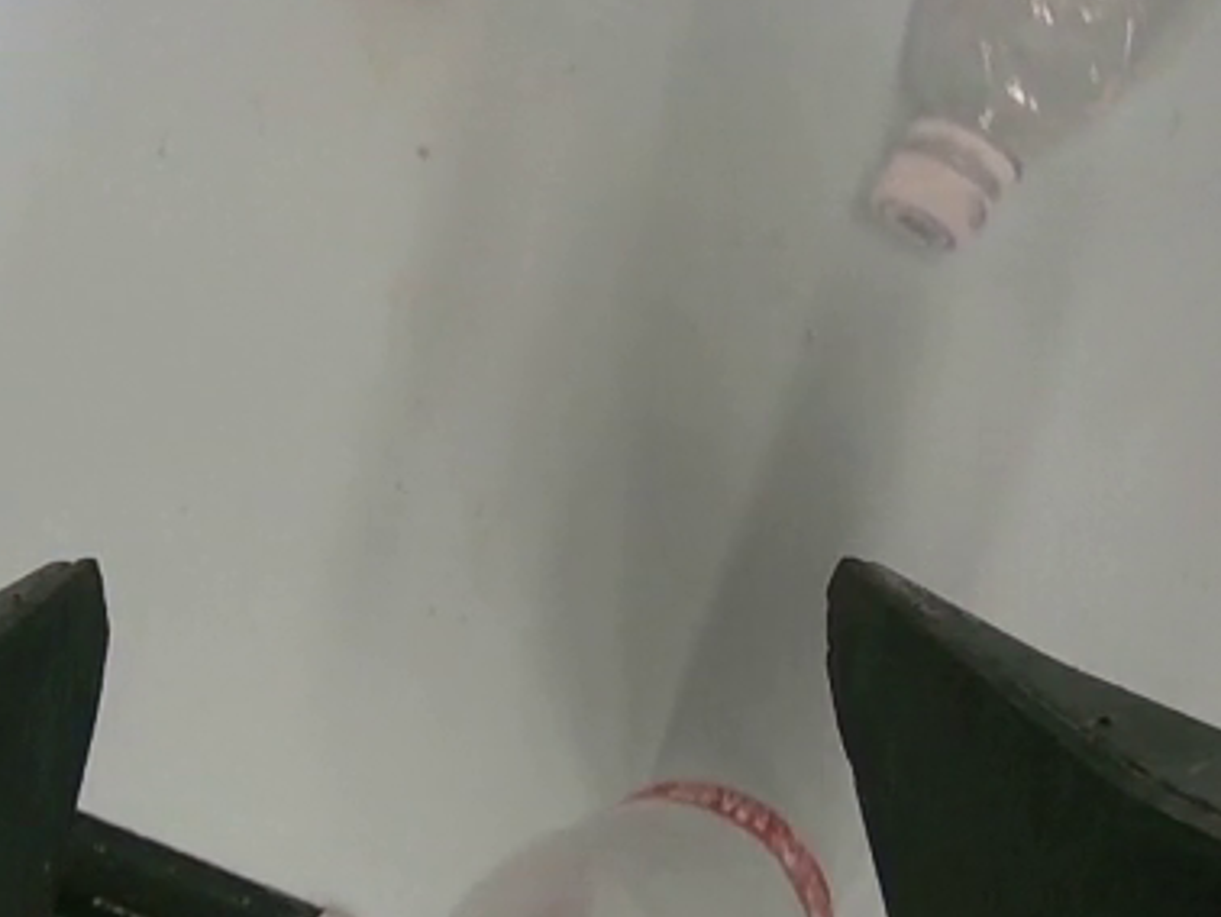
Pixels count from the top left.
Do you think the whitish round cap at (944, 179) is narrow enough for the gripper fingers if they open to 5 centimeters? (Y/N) Y
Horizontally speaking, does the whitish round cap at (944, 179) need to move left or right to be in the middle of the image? left
